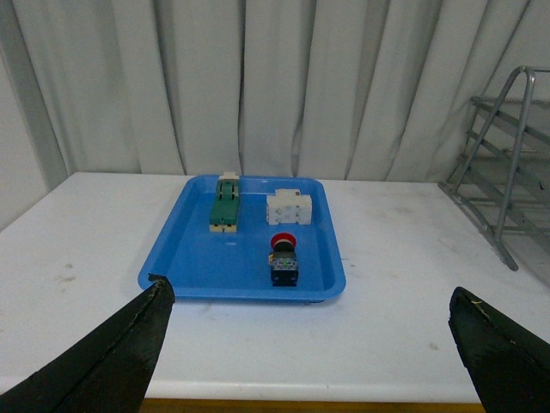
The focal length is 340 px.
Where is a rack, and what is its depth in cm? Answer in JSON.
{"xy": [510, 198], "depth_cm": 56.7}
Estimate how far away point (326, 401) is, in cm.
34.5
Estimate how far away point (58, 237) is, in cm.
54.8
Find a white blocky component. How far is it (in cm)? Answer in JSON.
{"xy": [289, 206], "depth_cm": 56.4}
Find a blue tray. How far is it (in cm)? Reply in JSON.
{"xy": [207, 264], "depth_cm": 48.9}
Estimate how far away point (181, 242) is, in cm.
53.2
